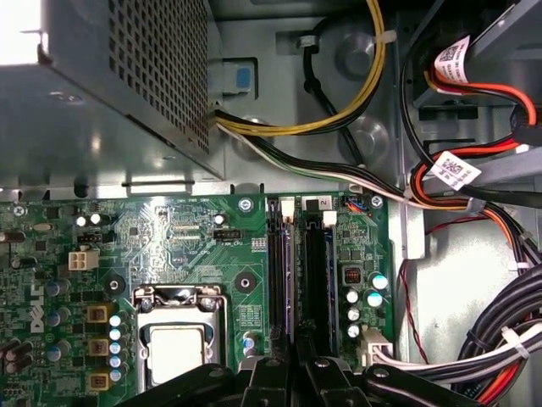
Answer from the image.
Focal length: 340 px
Q1. If you measured straight from the processor socket near (173, 348) to the surface at (495, 61) with a ruler, what would you get? Tell me briefly.
A1. The 3D distance between the processor socket near (173, 348) and the surface at (495, 61) comes to 20.3 cm.

Q2. If you measured straight from the surface at (43, 210) to the surface at (367, 336) with a ruler, what would you get? Tell me briefly.
A2. The 3D distance between the surface at (43, 210) and the surface at (367, 336) comes to 19.4 cm.

Q3. If you measured straight from the surface at (523, 378) to the surface at (234, 151) with a ruler, what would you get? Tell me briefly.
A3. The 3D distance between the surface at (523, 378) and the surface at (234, 151) comes to 21.9 cm.

Q4. If you measured straight from the surface at (155, 197) to the surface at (49, 229) with a ruler, what would you get? Tell me briefly.
A4. The 3D distance between the surface at (155, 197) and the surface at (49, 229) comes to 6.4 cm.

